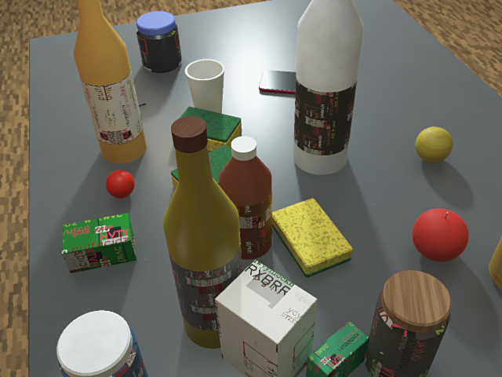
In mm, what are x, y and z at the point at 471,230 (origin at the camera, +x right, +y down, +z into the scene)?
(312, 59, 761)

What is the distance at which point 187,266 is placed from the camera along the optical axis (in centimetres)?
53.4

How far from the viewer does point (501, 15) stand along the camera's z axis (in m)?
2.730

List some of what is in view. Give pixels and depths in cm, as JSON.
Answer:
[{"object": "bottle", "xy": [200, 234], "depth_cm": 50.5}, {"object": "sponge", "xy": [311, 237], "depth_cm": 72.7}]

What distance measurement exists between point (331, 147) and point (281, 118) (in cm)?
17.5

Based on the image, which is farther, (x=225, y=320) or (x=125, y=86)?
(x=125, y=86)

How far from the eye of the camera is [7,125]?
7.125 ft

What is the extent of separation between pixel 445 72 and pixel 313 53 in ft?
1.502

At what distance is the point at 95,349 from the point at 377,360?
29.1 centimetres

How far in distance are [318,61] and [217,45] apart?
490 millimetres

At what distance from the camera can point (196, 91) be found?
0.921 meters

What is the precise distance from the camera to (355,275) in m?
0.711

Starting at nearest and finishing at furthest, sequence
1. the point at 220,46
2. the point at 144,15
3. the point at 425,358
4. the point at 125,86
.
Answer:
the point at 425,358
the point at 125,86
the point at 144,15
the point at 220,46

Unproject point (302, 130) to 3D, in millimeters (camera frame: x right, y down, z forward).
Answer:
(78, -87, 812)

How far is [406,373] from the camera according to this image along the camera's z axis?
22.04 inches

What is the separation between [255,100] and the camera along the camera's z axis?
100.6 cm

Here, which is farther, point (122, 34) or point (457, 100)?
point (122, 34)

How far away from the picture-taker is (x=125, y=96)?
81.1 centimetres
